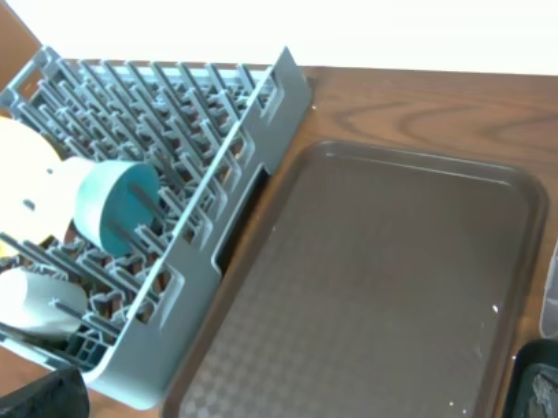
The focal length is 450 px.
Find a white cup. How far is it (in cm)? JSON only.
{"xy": [22, 292], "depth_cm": 47.5}
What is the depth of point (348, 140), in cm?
58.5
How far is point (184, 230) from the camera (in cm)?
47.6
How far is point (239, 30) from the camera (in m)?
0.69
